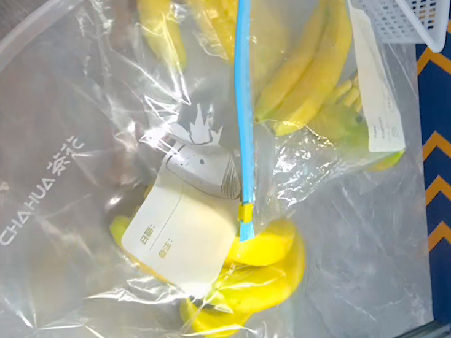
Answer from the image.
> Estimate, in the real 3D scene, the distance from the banana at x=316, y=85 to the white label at x=180, y=233. [centimeters] Number only.
19.1
> Is the white label at x=180, y=233's width bigger than 4 centimetres? Reply YES or NO.
YES
> Of the banana at x=316, y=85 and the white label at x=180, y=233, which is a longer way from the camera?
banana
